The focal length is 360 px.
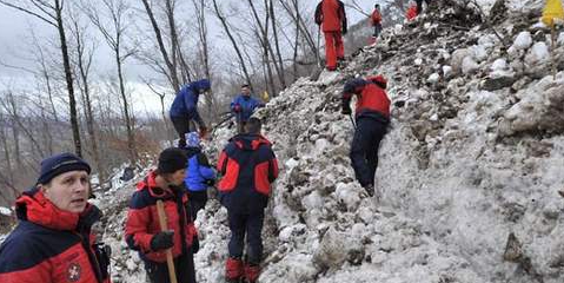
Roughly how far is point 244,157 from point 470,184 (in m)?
2.43

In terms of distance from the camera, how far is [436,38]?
664cm

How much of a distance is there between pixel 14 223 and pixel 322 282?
17309 millimetres

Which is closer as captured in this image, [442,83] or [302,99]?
[442,83]

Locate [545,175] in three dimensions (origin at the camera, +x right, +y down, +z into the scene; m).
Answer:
(2.09, 0.27, 2.88)

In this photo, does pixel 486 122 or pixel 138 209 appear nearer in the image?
pixel 138 209

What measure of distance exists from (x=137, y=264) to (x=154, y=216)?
3237 mm

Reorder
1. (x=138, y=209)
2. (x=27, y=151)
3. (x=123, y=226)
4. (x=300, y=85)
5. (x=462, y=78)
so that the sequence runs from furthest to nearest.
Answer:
(x=27, y=151) > (x=300, y=85) > (x=123, y=226) > (x=462, y=78) > (x=138, y=209)

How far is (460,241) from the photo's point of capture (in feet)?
10.3

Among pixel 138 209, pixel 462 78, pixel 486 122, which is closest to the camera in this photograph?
pixel 138 209

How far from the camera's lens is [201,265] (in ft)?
16.4

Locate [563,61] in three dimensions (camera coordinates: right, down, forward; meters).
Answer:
(2.80, -0.79, 3.63)

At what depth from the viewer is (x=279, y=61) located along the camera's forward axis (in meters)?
15.4

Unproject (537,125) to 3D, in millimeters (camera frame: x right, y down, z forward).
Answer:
(2205, -137, 3140)

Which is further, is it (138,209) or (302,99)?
(302,99)

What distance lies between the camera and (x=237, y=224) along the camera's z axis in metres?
4.42

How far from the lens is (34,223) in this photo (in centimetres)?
183

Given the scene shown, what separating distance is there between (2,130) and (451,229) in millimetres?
36200

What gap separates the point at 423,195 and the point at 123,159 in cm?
2619

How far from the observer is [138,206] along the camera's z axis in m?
3.07

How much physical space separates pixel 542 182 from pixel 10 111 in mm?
33452

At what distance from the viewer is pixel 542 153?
9.92 ft

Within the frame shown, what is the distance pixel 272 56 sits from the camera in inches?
605
